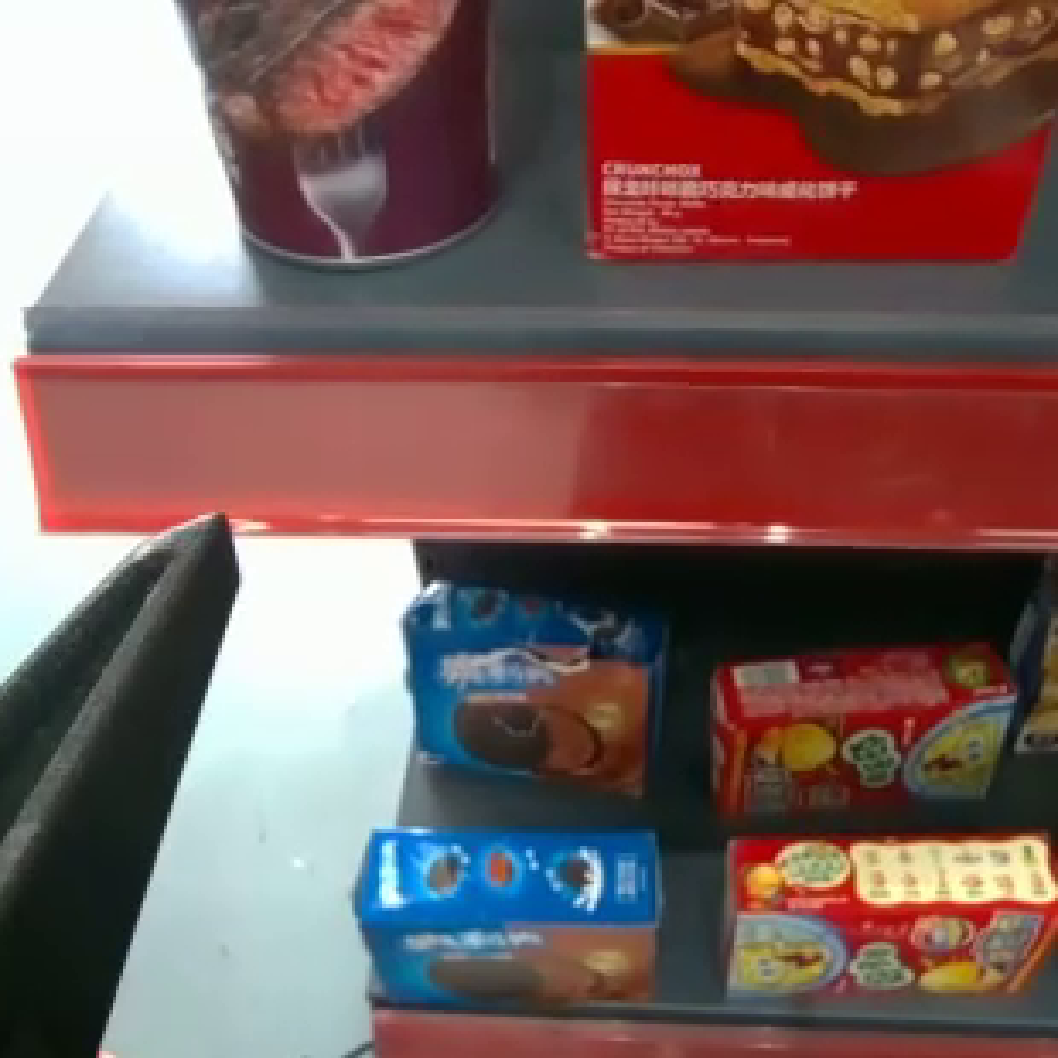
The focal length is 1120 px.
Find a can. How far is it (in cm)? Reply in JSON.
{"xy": [349, 80], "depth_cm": 22.7}
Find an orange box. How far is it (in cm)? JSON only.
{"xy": [871, 916], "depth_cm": 49.6}
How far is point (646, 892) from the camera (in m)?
0.501
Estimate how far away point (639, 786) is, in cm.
63.0
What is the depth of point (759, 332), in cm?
23.7
